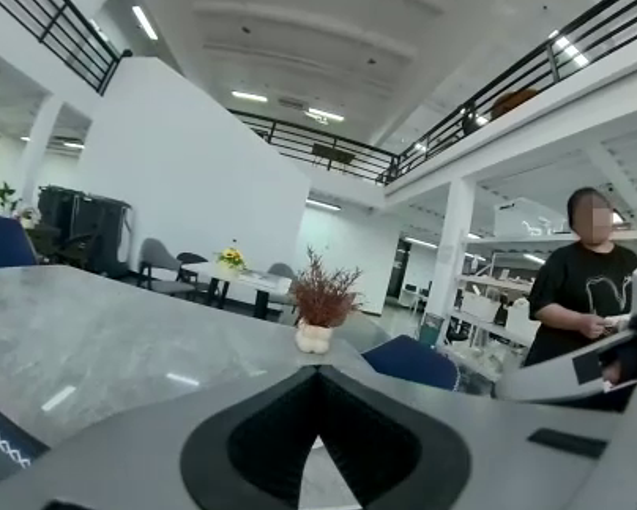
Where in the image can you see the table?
[73,330]

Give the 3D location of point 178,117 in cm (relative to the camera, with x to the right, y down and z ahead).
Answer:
(-218.5, -216.2, 310.7)

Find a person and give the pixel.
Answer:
(590,300)

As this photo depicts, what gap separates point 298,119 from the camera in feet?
25.332

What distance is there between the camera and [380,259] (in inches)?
246.24

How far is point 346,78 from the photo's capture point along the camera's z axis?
596.4cm

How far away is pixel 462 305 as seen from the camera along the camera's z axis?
250.7cm

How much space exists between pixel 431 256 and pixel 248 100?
7943 millimetres

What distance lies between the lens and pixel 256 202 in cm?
334.7

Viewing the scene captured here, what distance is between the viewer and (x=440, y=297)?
2766 mm

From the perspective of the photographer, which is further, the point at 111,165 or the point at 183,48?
the point at 183,48

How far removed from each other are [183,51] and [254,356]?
7565 millimetres

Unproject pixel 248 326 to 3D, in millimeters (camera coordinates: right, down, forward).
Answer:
(-234, 239, 765)

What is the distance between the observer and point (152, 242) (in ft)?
6.535

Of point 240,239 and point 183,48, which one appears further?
point 183,48

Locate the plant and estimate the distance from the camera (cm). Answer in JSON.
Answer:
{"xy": [319, 291], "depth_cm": 66.7}

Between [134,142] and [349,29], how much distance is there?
530.5cm

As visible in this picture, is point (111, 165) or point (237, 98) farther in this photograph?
point (237, 98)

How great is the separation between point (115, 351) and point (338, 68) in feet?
25.080

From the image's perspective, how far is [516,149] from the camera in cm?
189.2
